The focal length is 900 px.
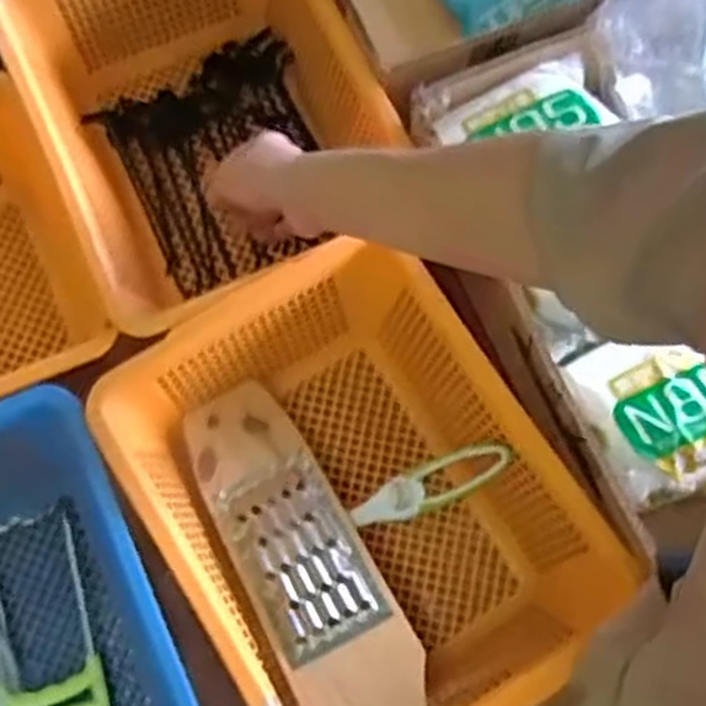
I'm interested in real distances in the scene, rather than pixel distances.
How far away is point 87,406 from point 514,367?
0.35 meters

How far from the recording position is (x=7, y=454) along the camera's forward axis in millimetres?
742

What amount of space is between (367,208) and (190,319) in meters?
0.19

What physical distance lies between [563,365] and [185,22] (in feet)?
1.69

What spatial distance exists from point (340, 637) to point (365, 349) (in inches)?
10.31

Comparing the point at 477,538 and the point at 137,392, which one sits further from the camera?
the point at 477,538

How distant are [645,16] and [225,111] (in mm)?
403

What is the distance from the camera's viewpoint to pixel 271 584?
0.67m

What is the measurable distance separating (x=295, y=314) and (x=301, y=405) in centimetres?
10.3

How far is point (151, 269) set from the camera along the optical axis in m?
0.83

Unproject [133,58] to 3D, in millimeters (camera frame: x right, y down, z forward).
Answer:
(-221, -296, 901)

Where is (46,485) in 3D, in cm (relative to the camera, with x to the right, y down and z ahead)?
(-27.0, 11.6, 77.7)

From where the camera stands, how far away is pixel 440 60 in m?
0.77

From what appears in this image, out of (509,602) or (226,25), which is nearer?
(509,602)

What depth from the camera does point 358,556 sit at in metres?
0.68

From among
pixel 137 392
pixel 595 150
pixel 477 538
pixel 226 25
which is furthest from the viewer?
pixel 226 25

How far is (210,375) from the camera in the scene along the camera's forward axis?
0.73 meters

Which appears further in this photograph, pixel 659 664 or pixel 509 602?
pixel 509 602

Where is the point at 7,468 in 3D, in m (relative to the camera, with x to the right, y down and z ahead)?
(-0.294, 0.098, 0.752)

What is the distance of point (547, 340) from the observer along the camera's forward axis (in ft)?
2.33

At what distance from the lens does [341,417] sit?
80.6 centimetres

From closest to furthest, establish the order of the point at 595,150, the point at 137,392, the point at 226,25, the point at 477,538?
the point at 595,150 → the point at 137,392 → the point at 477,538 → the point at 226,25

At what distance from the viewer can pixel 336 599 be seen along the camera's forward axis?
657 mm
